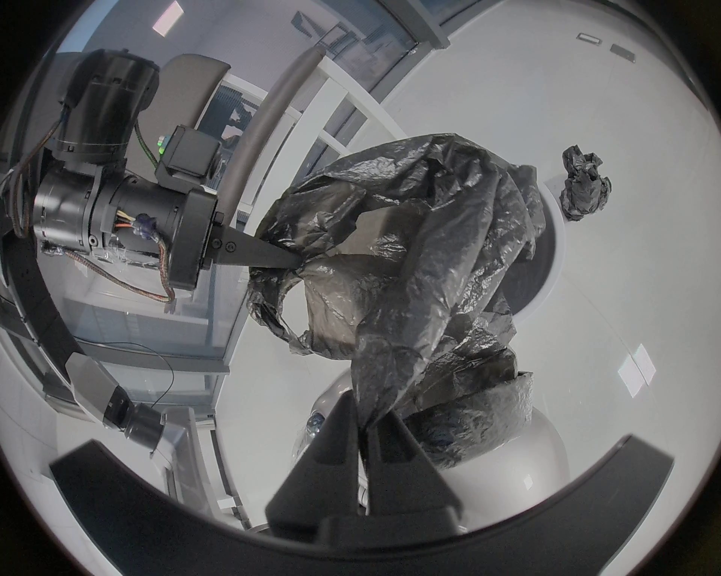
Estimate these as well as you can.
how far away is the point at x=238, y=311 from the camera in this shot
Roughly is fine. The camera is 137 cm from the point at x=238, y=311.
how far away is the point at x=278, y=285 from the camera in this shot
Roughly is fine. The camera is 14 cm from the point at x=278, y=285.
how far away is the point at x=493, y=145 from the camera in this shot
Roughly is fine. The camera is 38 cm from the point at x=493, y=145.
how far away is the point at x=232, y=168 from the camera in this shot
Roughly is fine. The camera is 22 cm from the point at x=232, y=168.
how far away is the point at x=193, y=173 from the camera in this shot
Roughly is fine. The camera is 9 cm from the point at x=193, y=173.
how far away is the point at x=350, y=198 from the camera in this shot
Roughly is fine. The camera is 13 cm from the point at x=350, y=198.
